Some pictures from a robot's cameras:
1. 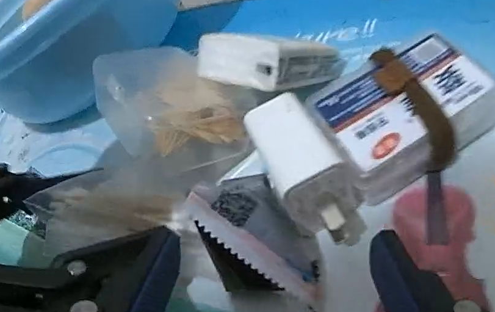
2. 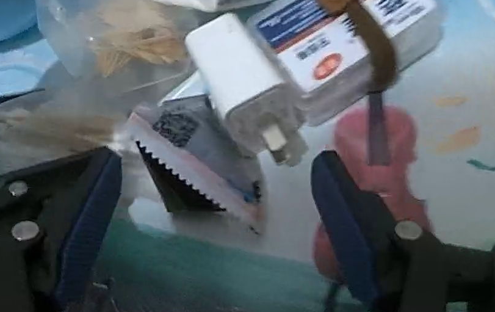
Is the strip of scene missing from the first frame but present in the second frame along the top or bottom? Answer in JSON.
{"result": "bottom"}

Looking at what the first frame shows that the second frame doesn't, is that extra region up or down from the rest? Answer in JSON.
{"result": "up"}

